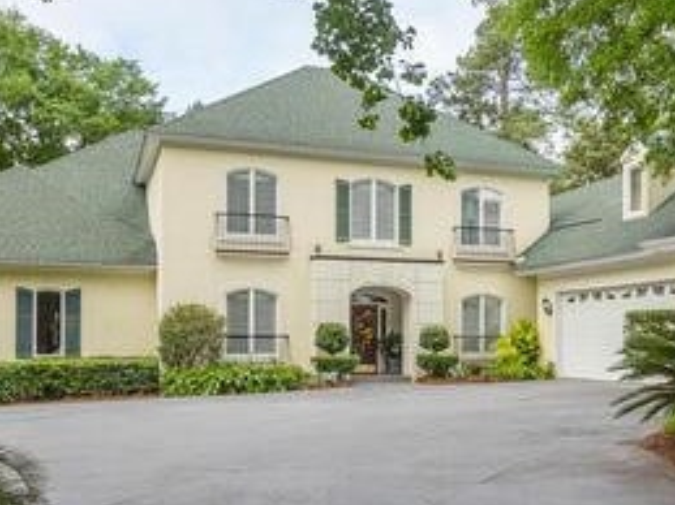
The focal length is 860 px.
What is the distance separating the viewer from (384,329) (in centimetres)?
2344

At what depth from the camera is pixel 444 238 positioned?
2221 cm

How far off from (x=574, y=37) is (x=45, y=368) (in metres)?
12.6

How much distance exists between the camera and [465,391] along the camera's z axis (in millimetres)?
17799

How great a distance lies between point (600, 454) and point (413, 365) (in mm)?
12990

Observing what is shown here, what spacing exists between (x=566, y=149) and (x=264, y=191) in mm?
17999

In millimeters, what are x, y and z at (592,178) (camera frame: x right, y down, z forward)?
(10381, -3018, 33566)

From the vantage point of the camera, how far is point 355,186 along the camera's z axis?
2147 centimetres

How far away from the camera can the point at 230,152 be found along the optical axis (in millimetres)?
20543

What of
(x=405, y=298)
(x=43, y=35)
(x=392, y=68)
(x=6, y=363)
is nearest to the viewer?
(x=392, y=68)

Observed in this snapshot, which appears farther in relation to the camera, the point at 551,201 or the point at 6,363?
the point at 551,201

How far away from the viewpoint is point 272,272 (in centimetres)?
2085

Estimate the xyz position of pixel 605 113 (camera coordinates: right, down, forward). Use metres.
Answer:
(4.13, -2.15, 12.68)

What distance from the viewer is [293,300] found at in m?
21.0

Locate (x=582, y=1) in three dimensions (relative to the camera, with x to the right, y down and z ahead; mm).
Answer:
(3298, -3382, 11091)

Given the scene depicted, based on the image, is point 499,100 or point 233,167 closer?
point 233,167

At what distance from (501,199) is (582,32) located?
37.1ft

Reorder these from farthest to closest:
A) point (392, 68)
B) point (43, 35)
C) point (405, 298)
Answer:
point (43, 35)
point (405, 298)
point (392, 68)

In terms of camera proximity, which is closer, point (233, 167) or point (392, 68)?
point (392, 68)

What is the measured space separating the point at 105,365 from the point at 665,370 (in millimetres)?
13361

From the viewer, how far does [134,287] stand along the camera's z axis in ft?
69.6

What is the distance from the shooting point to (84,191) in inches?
912

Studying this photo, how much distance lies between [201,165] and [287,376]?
17.2 feet
